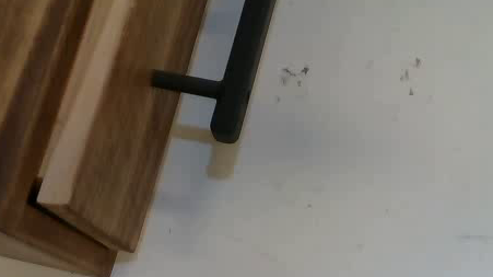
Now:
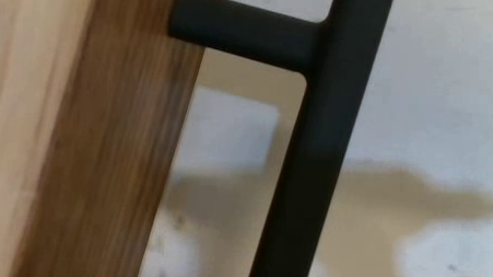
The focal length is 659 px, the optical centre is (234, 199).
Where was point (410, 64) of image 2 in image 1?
out of view
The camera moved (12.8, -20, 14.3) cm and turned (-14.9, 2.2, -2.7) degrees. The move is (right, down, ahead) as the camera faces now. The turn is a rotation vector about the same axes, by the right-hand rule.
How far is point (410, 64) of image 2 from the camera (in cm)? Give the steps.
Same point in image 1: out of view, so can't triangulate
Depth: about 23.9 cm
